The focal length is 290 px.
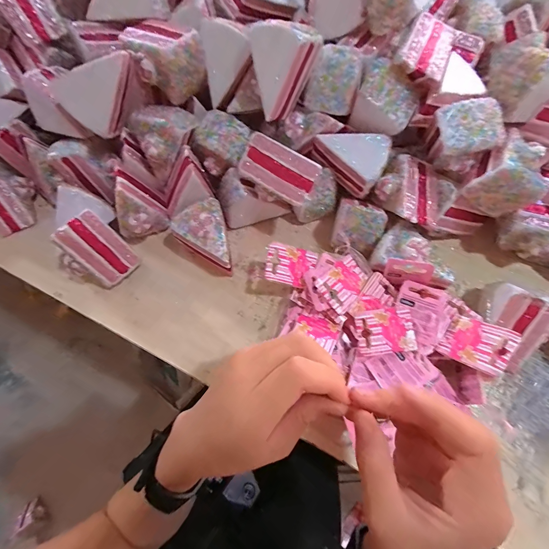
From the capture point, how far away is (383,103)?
1.020ft

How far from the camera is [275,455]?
0.19m

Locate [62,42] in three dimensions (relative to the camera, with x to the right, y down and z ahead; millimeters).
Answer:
(-258, -283, 359)

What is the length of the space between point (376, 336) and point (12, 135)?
18.91 inches

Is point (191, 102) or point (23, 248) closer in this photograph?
point (191, 102)

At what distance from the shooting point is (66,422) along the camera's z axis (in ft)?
3.22

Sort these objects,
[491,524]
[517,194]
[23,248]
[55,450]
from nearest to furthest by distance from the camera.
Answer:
[491,524] → [517,194] → [23,248] → [55,450]

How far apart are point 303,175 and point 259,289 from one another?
14.2 cm

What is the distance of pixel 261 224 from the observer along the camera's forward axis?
39.8 centimetres

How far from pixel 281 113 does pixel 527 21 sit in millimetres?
346

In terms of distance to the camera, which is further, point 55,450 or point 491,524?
point 55,450

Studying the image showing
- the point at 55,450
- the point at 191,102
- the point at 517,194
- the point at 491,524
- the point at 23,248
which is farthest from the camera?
the point at 55,450

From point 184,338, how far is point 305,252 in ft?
0.59

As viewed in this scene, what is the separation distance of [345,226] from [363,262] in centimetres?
4.7

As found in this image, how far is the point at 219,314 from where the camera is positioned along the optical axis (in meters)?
0.36

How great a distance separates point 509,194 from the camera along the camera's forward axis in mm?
297

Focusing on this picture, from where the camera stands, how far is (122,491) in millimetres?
302

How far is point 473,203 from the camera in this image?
12.70 inches

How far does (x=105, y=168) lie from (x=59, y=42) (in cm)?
15.4

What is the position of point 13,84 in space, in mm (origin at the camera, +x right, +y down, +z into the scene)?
(-317, -230, 357)

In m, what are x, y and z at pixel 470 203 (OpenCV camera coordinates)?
(0.216, -0.079, 0.324)

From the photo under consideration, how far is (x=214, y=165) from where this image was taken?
369 millimetres

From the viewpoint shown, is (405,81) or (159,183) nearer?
(405,81)
